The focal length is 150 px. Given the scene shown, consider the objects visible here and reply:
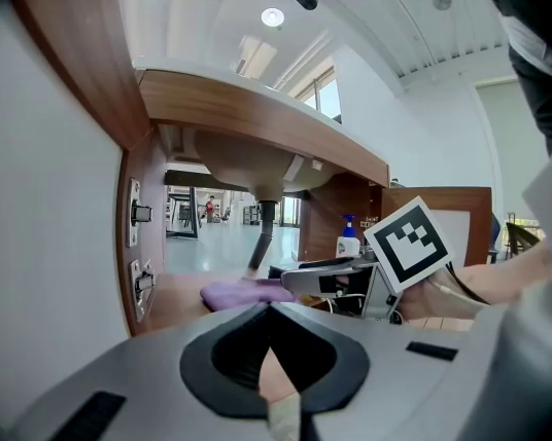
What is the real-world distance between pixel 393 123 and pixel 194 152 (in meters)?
2.896

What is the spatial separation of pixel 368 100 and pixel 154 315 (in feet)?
11.778

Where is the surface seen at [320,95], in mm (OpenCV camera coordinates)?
(1272, -3433, 3551)

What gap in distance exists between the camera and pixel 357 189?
473 millimetres

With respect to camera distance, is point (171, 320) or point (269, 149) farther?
point (269, 149)

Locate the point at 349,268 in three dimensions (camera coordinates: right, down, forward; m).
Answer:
(0.082, 0.053, 0.161)

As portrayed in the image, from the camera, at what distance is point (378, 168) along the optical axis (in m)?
0.356

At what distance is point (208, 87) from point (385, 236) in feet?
0.836

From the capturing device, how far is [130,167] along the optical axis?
0.321ft

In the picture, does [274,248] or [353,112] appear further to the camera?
[353,112]

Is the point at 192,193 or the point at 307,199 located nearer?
the point at 307,199

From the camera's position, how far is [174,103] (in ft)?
0.420

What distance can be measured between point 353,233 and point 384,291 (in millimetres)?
249

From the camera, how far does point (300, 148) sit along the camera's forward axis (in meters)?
0.219

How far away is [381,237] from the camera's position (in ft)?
0.435

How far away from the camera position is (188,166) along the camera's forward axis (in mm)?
468

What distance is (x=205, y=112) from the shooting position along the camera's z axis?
0.148 meters

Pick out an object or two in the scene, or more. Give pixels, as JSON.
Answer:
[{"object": "cloth", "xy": [241, 291]}]
